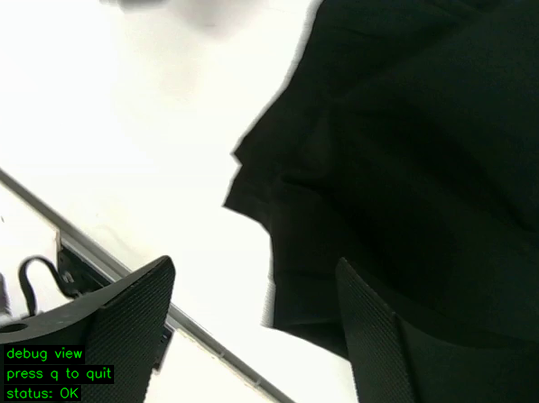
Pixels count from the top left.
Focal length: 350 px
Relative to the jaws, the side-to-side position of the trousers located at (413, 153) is 3.5 inches to the right.
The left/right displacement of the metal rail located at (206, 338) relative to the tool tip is 2.7 inches to the left.
